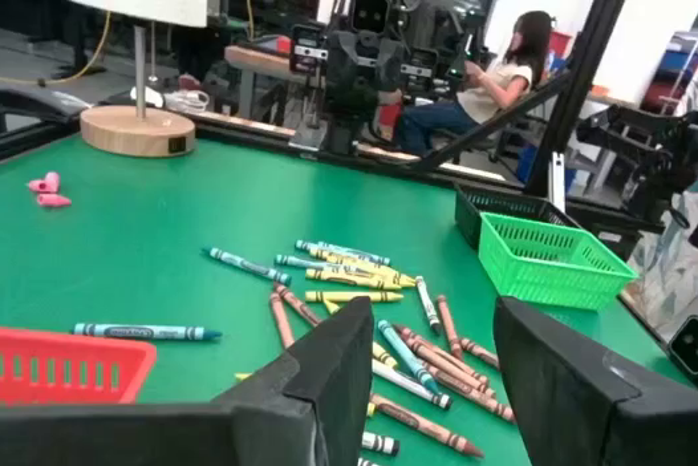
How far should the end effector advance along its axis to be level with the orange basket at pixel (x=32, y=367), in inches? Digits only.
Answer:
3
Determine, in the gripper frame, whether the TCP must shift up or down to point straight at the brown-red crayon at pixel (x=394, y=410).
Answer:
down
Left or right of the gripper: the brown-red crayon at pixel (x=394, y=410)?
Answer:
left
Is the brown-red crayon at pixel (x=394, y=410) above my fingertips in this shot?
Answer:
No.
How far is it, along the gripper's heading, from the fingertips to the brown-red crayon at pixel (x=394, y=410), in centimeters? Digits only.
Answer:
15
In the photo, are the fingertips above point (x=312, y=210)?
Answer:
No.
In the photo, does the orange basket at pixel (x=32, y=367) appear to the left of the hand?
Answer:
Yes.
